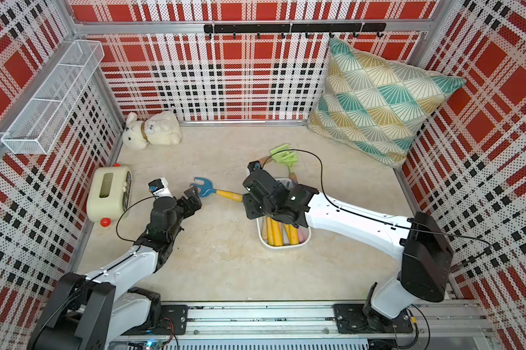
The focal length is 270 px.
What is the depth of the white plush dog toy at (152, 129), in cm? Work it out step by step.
Opposite edges: (122, 130), (181, 128)
Real span ≈ 23.2 cm
Apparent span = √((181 − 122)² + (130 − 128)²) = 59 px
Distance from the camera = focal length × real span ÷ apparent span = 270 × 23.2 ÷ 59 = 106.2 cm
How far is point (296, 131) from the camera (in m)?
1.225
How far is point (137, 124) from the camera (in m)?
1.116
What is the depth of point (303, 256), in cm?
86.7
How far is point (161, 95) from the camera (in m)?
1.179
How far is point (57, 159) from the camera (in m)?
0.852
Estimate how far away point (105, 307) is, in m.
0.426
